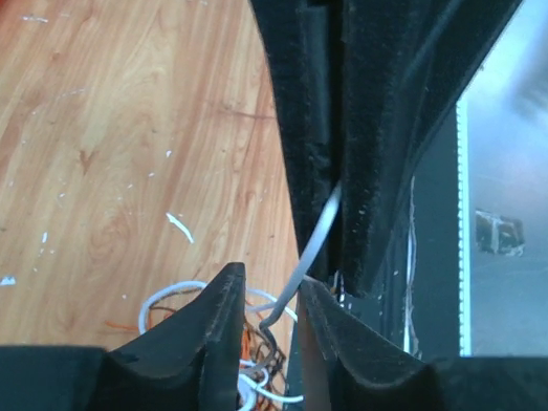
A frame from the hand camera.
How far away from the viewer does point (x=35, y=57) sit? Tell me briefly. Looks like 41.6 centimeters.
whats closer to the camera point (x=251, y=342) or point (x=408, y=170)
Tell me briefly. point (x=408, y=170)
Say the depth of point (x=15, y=46). Tell me briefly. Depth: 41.5 centimeters.
